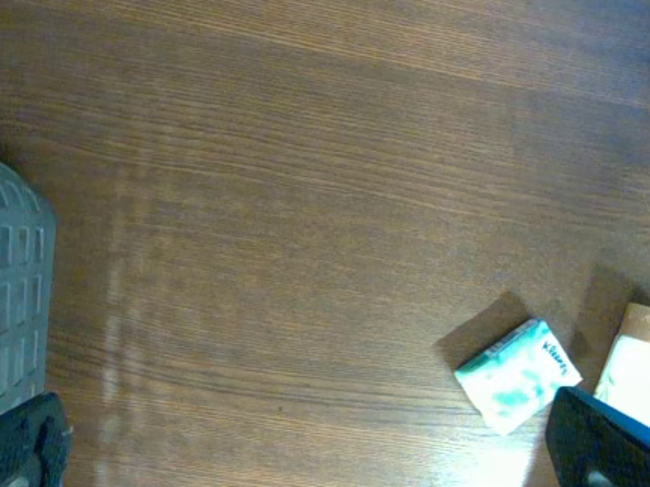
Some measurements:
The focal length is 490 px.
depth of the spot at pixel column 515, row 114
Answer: About 386 millimetres.
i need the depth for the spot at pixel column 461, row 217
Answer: About 383 millimetres.
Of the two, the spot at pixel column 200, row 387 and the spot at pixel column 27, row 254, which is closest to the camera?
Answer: The spot at pixel column 27, row 254.
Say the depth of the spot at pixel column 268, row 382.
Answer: About 373 millimetres.
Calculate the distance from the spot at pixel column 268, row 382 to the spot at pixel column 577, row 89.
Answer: About 334 millimetres.
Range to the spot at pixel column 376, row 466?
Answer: About 380 millimetres.
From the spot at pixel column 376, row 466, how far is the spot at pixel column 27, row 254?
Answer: About 294 millimetres.
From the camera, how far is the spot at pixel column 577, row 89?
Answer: About 389 millimetres.
